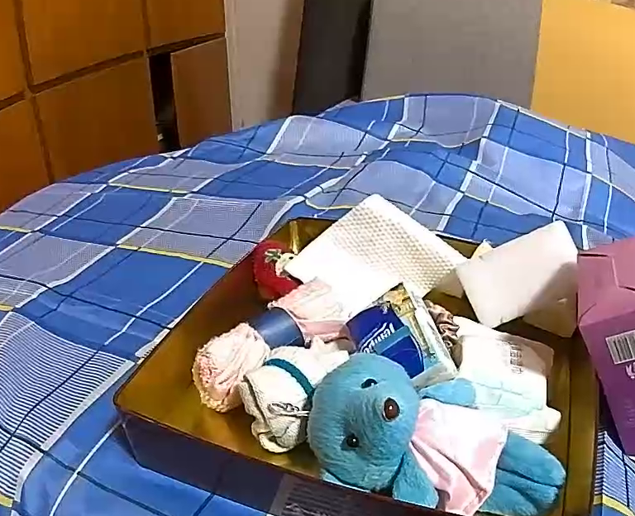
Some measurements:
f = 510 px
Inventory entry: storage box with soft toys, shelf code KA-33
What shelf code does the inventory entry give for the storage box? The shelf code given is KA-33.
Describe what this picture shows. A shallow gold-lined box holding a stuffed toy, a tissue pack and various soft items sits on a bed with a checked cover, with a purple box beside it.
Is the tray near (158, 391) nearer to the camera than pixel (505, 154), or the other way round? tray near (158, 391)
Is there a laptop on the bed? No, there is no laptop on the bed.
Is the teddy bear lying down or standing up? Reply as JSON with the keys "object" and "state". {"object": "teddy bear", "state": "lying down"}
